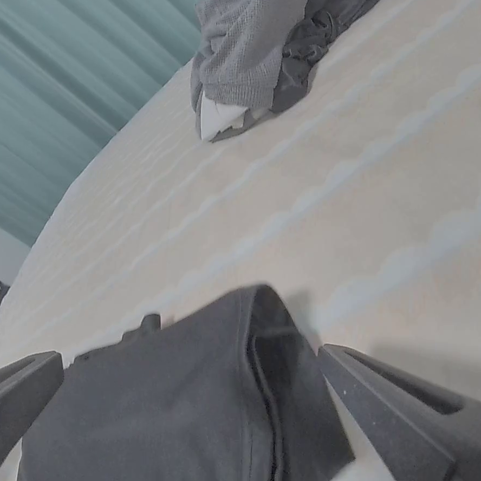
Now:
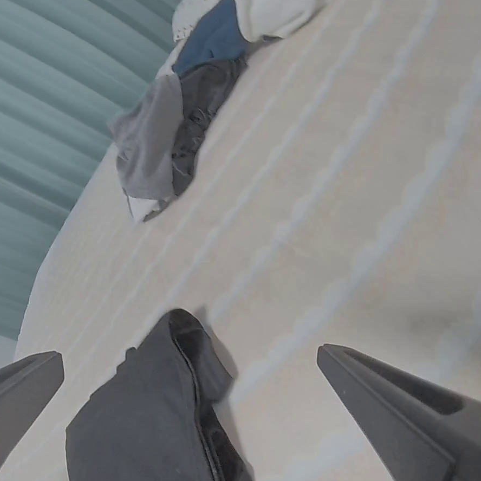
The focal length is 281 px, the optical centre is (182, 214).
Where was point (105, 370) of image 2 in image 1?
[106, 326]
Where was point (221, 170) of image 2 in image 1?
[361, 86]
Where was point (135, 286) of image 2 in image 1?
[181, 223]
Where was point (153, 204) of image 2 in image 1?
[236, 116]
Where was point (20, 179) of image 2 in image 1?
[76, 87]
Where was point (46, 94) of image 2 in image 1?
[123, 2]
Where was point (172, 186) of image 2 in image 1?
[273, 96]
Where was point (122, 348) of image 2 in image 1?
[139, 306]
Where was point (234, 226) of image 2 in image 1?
[392, 165]
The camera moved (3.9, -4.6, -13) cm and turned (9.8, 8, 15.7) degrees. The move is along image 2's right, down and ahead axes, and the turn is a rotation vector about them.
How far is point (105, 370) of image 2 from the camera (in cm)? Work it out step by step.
Same point in image 1: (106, 326)
Lens distortion: too large to triangulate
Estimated depth ≈ 38.0 cm
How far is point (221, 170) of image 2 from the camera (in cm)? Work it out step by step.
Same point in image 1: (361, 86)
Lens distortion: too large to triangulate
Estimated depth ≈ 36.3 cm
